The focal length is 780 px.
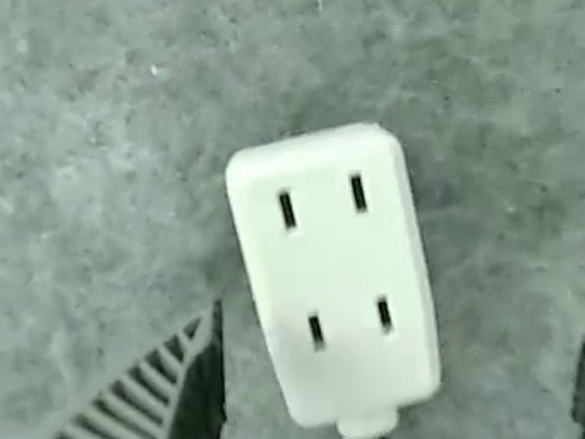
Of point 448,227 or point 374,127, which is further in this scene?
point 448,227

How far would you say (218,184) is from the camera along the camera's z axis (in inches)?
5.33

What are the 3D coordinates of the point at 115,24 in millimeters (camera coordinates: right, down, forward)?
(-30, -33, 130)

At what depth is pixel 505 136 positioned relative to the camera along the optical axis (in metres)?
0.140

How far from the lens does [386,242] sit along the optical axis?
0.121 metres

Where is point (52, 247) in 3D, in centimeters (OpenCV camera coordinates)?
(-4.1, 0.5, 13.5)

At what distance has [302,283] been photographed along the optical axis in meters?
0.122

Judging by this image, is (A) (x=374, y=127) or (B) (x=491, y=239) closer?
(A) (x=374, y=127)

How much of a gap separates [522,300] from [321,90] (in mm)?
54

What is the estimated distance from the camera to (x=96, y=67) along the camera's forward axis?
13.1 centimetres

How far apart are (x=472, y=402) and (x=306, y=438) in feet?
0.104

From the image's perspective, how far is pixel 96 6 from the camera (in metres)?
0.129

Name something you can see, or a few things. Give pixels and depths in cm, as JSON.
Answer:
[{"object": "white plastic outlet block", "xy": [333, 268], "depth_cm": 12.1}]

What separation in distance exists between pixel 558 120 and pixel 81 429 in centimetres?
9.6

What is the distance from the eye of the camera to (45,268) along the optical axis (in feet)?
0.444

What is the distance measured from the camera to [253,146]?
13.5cm

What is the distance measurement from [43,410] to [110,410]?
0.157 ft
